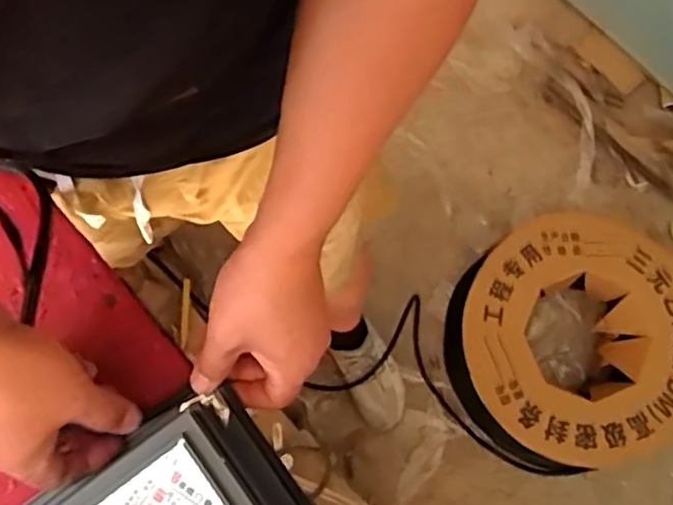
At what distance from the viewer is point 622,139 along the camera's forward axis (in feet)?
4.492

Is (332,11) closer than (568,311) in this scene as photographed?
Yes

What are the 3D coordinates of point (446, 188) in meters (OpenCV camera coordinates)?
(0.236, -0.138, 1.418)

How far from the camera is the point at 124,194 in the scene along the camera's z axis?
1.847ft

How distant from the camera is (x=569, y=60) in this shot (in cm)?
142.9

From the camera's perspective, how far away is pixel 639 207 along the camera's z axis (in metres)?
1.405

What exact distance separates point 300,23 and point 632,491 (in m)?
1.254

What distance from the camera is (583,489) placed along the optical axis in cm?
129.9

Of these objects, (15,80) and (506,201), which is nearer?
(15,80)

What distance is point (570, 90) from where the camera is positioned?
141.8cm

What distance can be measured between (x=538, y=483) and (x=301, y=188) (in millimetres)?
1093

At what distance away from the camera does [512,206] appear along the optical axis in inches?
54.71

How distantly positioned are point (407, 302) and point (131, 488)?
95.2 cm

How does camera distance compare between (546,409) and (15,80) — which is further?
(546,409)

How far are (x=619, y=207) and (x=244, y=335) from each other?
1.168 meters

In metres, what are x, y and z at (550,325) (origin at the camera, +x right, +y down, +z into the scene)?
(0.440, 0.149, 1.348)

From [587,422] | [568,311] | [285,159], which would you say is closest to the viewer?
[285,159]

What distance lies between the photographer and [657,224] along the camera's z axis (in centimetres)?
139.0

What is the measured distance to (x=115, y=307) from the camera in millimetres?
522

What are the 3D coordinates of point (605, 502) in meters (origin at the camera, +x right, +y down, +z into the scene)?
(0.534, 0.495, 1.298)

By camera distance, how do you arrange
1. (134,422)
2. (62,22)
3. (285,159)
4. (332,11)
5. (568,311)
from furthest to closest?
(568,311), (134,422), (285,159), (332,11), (62,22)

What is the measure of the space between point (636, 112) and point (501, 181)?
31.4 centimetres

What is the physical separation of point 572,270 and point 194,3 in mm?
1040
